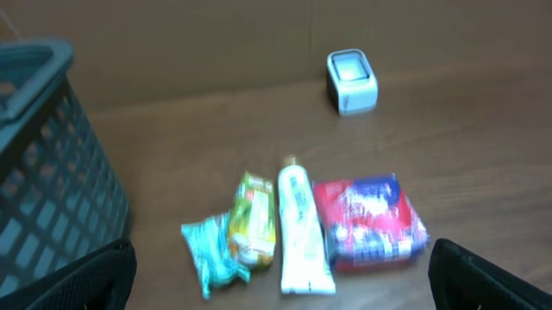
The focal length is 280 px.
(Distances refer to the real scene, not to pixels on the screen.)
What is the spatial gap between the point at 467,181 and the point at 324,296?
32.0 cm

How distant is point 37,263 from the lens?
0.791ft

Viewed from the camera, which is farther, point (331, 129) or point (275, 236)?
point (331, 129)

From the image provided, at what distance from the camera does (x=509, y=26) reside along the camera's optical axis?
70.5 centimetres

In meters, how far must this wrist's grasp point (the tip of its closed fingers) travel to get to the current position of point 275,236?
0.350

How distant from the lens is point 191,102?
707 millimetres

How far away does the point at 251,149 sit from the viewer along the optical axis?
573mm

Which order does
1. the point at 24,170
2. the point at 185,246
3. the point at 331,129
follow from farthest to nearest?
the point at 331,129
the point at 185,246
the point at 24,170

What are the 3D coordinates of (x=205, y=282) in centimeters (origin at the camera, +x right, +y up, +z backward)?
(-9.2, -16.4, -35.9)

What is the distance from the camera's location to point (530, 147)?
20.41 inches

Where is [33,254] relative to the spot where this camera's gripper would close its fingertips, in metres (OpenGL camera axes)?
(-0.207, -0.051, -0.142)

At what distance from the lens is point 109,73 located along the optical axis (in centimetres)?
68.5

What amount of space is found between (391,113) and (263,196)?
36.7 cm

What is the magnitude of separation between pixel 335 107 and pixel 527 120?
0.390 m

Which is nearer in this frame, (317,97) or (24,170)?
(24,170)

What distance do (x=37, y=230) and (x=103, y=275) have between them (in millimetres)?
233

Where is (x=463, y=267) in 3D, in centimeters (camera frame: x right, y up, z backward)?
(5.0, -3.0, -7.4)

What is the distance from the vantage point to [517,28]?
71.1cm

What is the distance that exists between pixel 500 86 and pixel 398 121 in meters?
0.294

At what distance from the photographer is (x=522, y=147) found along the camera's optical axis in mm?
520

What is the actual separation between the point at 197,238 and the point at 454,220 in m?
0.391

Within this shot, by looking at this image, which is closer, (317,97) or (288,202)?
(288,202)

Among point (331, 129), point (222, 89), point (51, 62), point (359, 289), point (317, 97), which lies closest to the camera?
point (51, 62)

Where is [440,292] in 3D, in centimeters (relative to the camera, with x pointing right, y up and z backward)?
(4.9, -4.1, -8.2)

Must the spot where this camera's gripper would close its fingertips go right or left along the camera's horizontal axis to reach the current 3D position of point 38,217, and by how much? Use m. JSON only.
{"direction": "left", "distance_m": 0.211}

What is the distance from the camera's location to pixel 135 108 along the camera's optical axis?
2.333ft

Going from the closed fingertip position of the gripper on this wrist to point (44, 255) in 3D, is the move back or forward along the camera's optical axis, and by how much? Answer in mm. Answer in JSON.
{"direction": "forward", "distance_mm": 154}
